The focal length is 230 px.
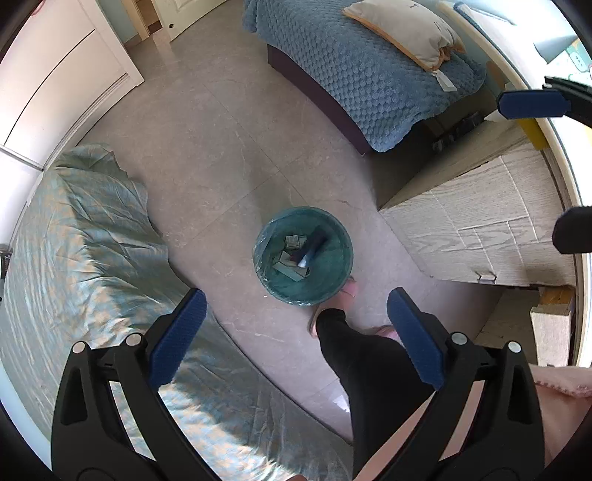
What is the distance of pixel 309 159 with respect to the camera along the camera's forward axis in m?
0.829

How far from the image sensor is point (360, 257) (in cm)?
80.3

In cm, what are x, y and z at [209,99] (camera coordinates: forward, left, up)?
(83.1, 38.7, 58.1)

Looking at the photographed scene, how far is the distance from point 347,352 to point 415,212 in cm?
43.3

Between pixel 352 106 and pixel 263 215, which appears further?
pixel 263 215

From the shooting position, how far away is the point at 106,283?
0.338m

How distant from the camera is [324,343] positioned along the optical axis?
1.885 feet

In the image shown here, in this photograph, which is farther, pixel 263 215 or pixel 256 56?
pixel 256 56

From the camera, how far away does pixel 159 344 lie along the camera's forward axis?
0.065 meters

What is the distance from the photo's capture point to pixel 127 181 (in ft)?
1.987

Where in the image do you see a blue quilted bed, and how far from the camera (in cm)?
(362, 74), 48.6 cm

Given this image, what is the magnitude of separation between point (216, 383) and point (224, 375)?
0.193 ft

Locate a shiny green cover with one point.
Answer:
[74,259]

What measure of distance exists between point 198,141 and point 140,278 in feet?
1.915

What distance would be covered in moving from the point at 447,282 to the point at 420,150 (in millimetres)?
597

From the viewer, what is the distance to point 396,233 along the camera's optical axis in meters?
0.800

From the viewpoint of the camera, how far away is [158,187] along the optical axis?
767 millimetres

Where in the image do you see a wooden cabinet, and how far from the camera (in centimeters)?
(481, 229), 39.2 centimeters

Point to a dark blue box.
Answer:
(313, 248)

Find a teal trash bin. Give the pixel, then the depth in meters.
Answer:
(334,275), 0.585 meters

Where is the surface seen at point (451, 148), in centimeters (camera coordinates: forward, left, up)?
(66.8, -57.1, 30.8)

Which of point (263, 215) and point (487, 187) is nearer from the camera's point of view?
point (487, 187)
